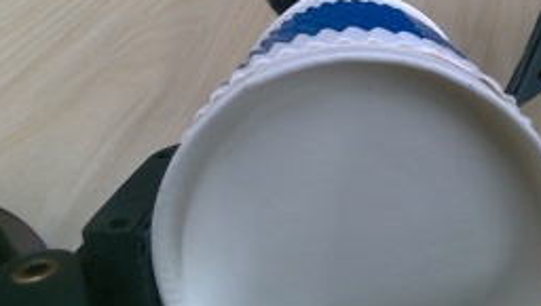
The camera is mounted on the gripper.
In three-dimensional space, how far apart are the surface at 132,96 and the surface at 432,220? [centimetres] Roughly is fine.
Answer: 20 cm
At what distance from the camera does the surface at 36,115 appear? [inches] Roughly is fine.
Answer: 9 in
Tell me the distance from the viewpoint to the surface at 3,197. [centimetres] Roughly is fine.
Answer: 20 cm
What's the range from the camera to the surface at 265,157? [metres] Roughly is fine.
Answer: 0.07 m
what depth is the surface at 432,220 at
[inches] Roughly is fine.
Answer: 3 in
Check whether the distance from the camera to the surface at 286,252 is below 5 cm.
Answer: no
